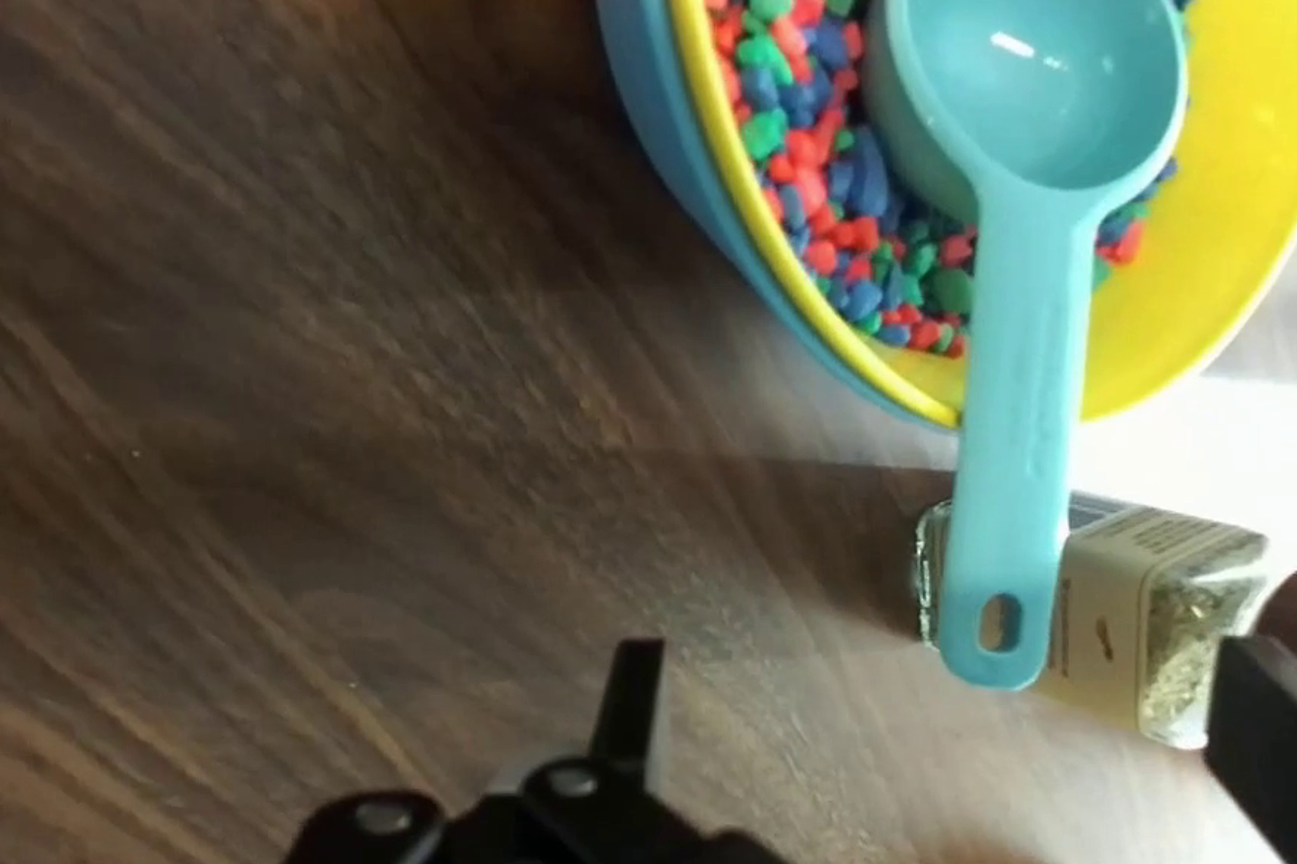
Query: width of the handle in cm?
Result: 1.8 cm
